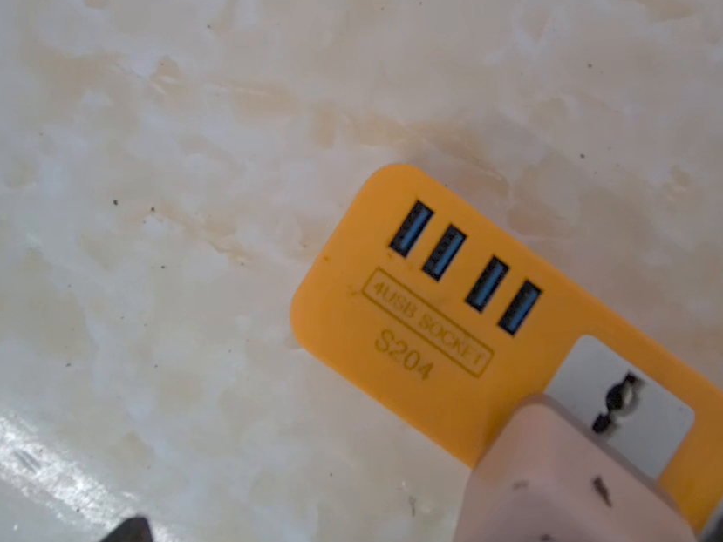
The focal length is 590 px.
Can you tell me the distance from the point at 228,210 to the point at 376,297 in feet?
0.20

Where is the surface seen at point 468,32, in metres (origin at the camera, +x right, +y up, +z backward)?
(0.031, 0.063, -0.159)

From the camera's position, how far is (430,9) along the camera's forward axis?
0.523ft

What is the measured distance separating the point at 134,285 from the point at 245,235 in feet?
0.11

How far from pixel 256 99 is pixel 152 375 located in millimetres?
79

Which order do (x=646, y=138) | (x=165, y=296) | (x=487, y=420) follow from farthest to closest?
(x=165, y=296), (x=646, y=138), (x=487, y=420)

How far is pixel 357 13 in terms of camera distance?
6.38 inches

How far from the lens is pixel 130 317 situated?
0.582ft

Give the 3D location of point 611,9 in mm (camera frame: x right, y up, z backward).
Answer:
(71, 70, -154)

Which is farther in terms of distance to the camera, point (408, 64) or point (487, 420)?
point (408, 64)

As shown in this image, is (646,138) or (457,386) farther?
(646,138)

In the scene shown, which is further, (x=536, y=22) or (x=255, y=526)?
(x=255, y=526)

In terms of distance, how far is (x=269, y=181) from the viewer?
169mm

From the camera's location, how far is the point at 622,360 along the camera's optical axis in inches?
5.06

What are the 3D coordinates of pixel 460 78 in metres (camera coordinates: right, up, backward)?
(0.028, 0.051, -0.160)

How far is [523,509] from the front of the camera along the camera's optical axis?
0.09 m

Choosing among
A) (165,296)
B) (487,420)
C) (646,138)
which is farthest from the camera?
(165,296)

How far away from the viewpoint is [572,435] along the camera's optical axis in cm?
11.9

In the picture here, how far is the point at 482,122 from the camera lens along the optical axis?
160 mm

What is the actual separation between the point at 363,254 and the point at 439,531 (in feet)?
0.28

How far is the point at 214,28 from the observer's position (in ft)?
0.55

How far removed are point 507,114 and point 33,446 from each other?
16.1 centimetres

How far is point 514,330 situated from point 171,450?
10.6cm
